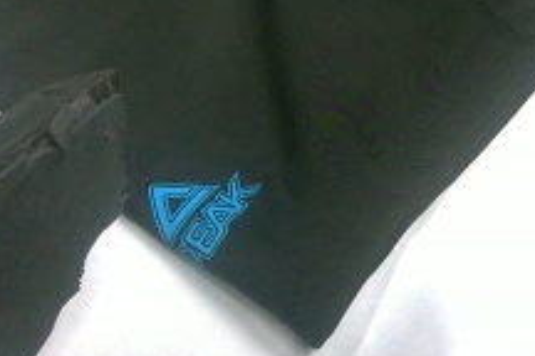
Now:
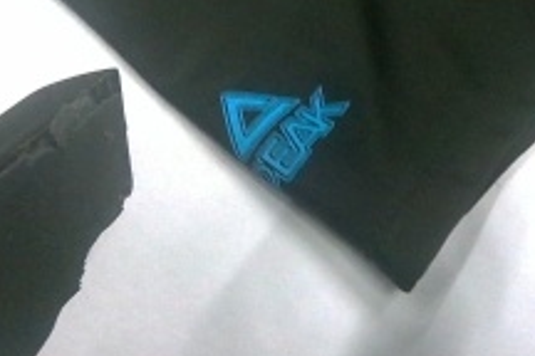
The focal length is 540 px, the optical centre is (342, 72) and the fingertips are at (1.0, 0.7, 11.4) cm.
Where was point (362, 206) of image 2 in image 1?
[275, 274]
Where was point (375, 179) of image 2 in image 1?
[285, 249]
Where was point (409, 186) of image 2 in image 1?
[317, 252]
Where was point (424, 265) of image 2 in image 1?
[334, 323]
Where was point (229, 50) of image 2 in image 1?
[155, 146]
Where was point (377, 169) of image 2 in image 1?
[287, 240]
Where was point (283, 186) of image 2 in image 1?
[205, 264]
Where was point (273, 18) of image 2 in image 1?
[194, 115]
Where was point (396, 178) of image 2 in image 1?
[304, 246]
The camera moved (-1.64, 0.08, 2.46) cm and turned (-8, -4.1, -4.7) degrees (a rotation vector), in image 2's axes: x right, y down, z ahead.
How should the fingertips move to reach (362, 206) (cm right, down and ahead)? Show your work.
In image 1: (275, 274)
Lens distortion: small
With the camera's turn undone = (275, 274) rotated by (8, 4.1, 4.7) degrees = (303, 187)
Parallax in x = 303 - 362 = -59 px
Pixels from centre = 303 - 342 = -39 px
Depth = (focal length · move right - pixels from centre · move ahead) / parallax = (540 · (-1.64) - (-39) · 2.46) / (-59) = (-885.6 - (-95.94)) / (-59) = -789.66 / (-59) = 13.4 cm
Right of the camera = (x - centre x) · depth / focal length = (362 - 342) · 13.4 / 540 = 0.5 cm
Down from the camera = (y - centre y) · depth / focal length = (206 - 72) · 13.4 / 540 = 3.3 cm
From the fingertips = (right, down, depth) - fingertips = (0.5, 3.3, 13.4) - (1.0, 0.7, 11.4) = (-0.5, 2.6, 2.0) cm
Is that point where the fingertips would close? no
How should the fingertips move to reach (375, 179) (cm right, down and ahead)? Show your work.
In image 1: (285, 249)
Lens distortion: small
With the camera's turn undone = (285, 249) rotated by (8, 4.1, 4.7) degrees = (314, 165)
Parallax in x = 314 - 375 = -61 px
Pixels from centre = 314 - 342 = -28 px
Depth = (focal length · move right - pixels from centre · move ahead) / parallax = (540 · (-1.64) - (-28) · 2.46) / (-61) = (-885.6 - (-68.88)) / (-61) = -816.72 / (-61) = 13.4 cm
Right of the camera = (x - centre x) · depth / focal length = (375 - 342) · 13.4 / 540 = 0.8 cm
Down from the camera = (y - centre y) · depth / focal length = (179 - 72) · 13.4 / 540 = 2.7 cm
From the fingertips = (right, down, depth) - fingertips = (0.8, 2.7, 13.4) - (1.0, 0.7, 11.4) = (-0.2, 2.0, 2.0) cm
Is that point where the fingertips would close? no
